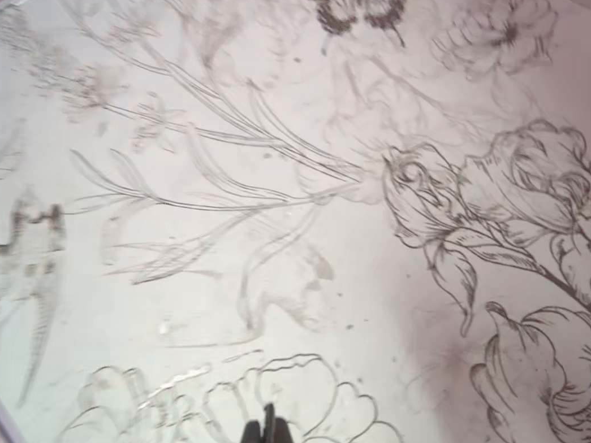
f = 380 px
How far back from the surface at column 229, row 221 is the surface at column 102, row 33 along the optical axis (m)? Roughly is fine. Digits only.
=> 0.05
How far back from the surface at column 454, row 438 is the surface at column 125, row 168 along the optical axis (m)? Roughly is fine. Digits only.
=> 0.06
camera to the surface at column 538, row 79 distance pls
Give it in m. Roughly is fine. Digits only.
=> 0.21
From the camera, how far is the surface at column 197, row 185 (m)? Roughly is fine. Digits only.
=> 0.22
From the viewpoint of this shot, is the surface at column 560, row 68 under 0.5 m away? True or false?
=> True
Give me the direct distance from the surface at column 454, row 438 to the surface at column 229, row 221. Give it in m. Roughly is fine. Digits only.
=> 0.14
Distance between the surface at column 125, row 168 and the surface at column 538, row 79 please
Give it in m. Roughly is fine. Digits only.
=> 0.23
